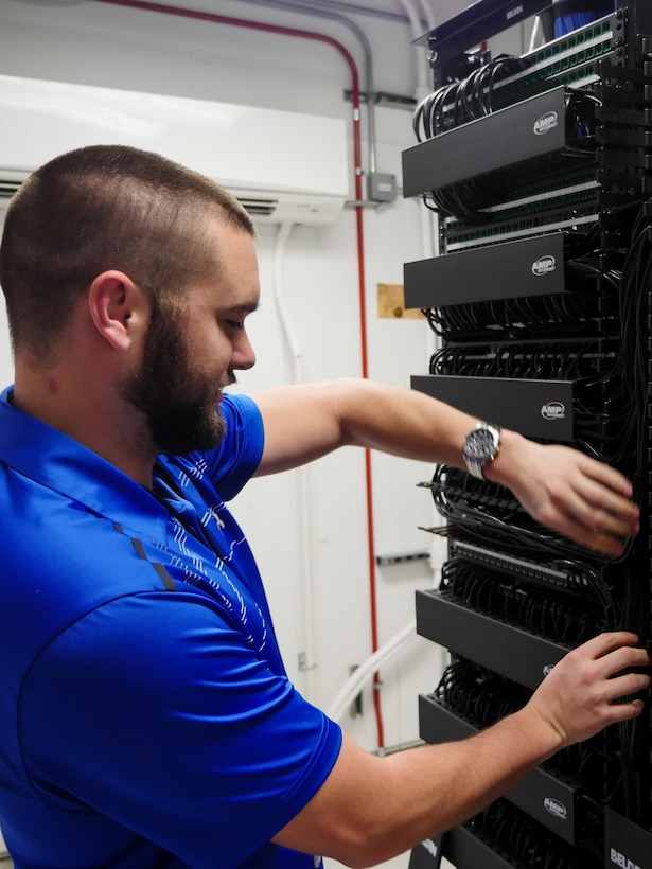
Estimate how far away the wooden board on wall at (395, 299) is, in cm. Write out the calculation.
Edges: (377, 315), (423, 315)
Physical size: about 16.5 cm
Size in the image = 423 - 377 = 46 px
Focal length: about 750 px
Distance = focal length * physical size / size in the image = 750 * 16.5 / 46 = 269.0 cm
